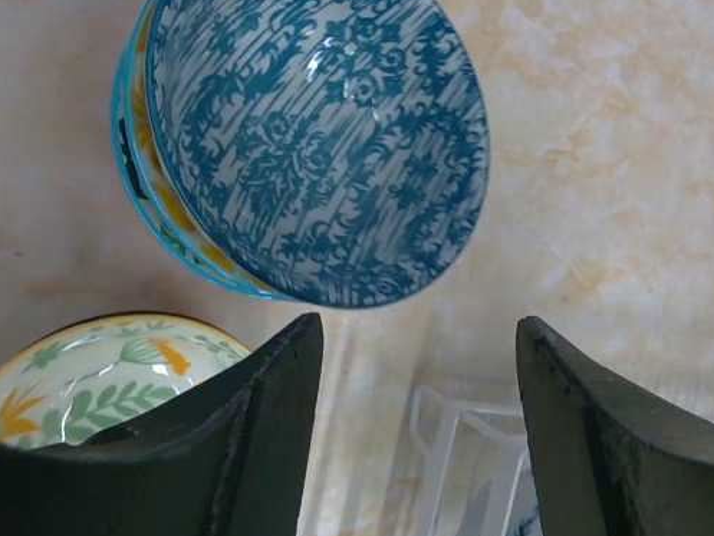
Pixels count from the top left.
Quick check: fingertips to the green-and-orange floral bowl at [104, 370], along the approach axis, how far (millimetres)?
36

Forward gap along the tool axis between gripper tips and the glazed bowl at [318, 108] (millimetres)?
95

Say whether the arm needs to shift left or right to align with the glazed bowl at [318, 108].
left

